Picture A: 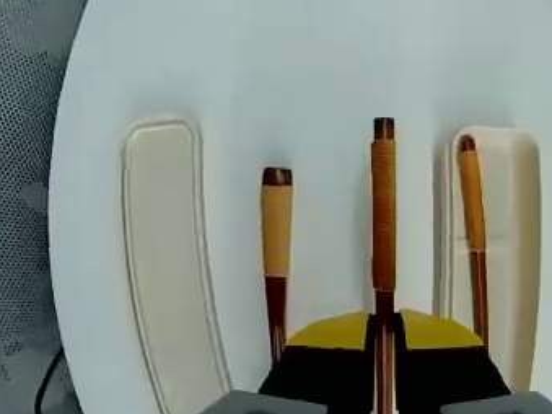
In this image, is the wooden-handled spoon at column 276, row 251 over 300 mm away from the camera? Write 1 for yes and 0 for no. 0
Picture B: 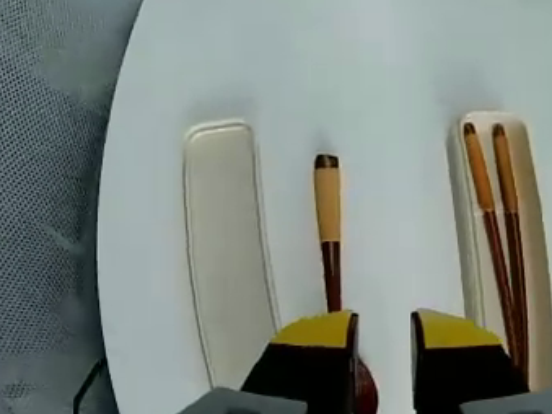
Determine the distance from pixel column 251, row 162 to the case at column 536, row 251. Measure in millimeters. 196
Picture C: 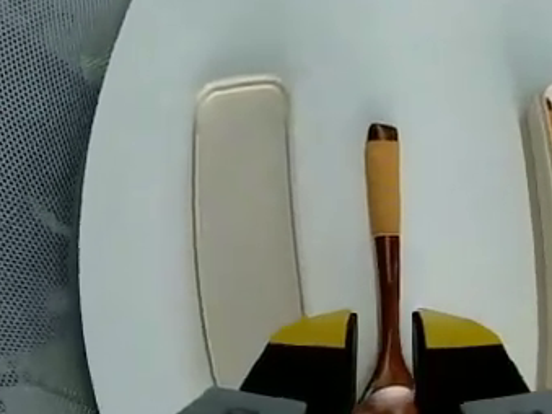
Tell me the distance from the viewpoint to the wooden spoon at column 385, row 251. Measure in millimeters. 154
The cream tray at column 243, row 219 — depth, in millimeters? 171
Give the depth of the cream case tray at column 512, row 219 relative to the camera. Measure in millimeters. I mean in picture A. 153
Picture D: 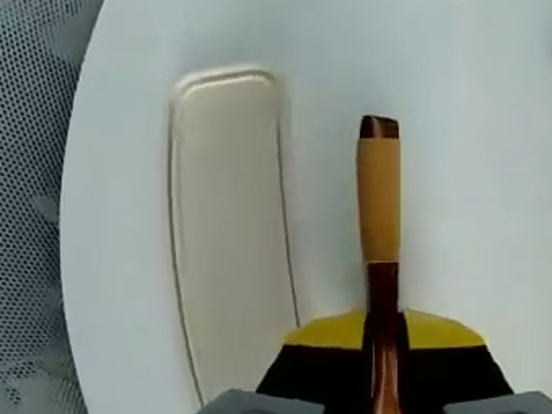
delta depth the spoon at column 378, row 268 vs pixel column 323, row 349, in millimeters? 28
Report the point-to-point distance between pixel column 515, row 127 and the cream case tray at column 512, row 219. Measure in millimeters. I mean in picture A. 55
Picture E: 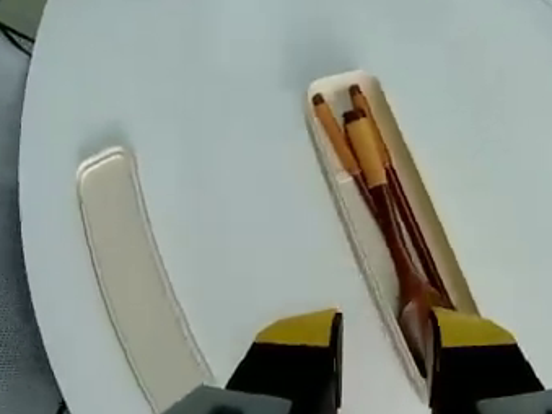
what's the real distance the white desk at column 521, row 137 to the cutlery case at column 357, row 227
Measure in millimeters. 156
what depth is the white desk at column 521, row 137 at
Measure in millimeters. 217
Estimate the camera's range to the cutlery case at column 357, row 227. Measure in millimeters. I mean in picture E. 210
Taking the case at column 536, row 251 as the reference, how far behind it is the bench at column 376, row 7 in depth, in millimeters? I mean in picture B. 71
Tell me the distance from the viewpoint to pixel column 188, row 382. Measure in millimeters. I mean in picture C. 164
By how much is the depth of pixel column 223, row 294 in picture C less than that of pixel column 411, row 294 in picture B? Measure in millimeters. 31
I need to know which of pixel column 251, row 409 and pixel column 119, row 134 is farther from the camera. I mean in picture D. pixel column 119, row 134
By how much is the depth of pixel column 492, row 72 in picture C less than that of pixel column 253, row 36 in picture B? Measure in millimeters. 91
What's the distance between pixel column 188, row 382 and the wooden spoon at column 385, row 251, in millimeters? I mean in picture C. 125
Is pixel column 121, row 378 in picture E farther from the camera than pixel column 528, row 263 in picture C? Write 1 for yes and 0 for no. 1
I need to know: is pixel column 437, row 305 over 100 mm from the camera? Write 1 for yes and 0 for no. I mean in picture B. 1
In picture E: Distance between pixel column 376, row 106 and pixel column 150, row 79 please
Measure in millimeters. 181
